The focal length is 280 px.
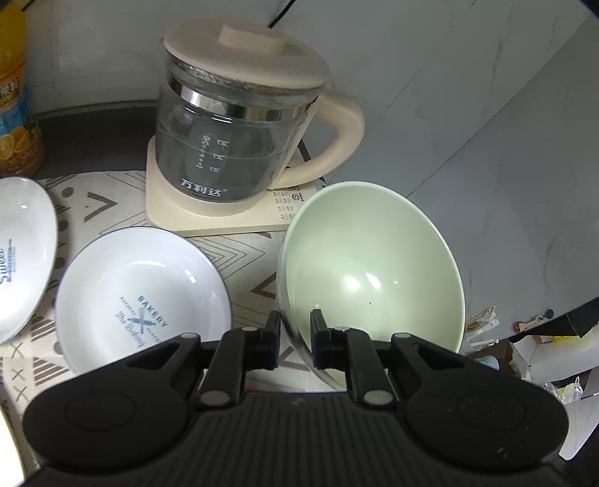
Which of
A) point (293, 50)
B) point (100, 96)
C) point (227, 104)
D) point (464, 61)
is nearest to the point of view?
point (227, 104)

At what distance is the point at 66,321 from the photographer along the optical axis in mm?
176

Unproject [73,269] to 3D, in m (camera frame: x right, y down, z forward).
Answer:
(-0.203, 0.019, 0.195)

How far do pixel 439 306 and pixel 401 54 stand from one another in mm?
401

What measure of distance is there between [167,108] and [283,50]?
0.363 ft

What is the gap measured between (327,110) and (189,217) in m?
0.17

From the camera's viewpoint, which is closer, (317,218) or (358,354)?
(358,354)

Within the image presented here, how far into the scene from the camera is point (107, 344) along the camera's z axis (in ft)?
0.67

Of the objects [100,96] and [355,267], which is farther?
[100,96]

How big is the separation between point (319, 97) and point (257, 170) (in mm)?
86

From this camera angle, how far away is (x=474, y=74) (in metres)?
0.41

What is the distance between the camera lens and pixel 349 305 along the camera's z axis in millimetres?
217

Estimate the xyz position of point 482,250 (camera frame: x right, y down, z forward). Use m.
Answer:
(0.533, 0.001, 0.676)

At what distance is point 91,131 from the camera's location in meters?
0.27

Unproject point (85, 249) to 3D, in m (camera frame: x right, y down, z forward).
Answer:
(-0.196, 0.000, 0.207)

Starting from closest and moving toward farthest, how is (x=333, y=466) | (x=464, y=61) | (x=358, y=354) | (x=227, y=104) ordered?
(x=333, y=466), (x=358, y=354), (x=227, y=104), (x=464, y=61)

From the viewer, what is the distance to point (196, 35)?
164 millimetres

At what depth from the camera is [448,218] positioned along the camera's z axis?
767 mm

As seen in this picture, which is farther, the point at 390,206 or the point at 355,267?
the point at 355,267

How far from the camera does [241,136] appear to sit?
0.20 m

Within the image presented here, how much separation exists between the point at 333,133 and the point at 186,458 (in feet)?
1.78

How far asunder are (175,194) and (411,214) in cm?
22.3

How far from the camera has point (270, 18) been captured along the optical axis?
25.5 cm
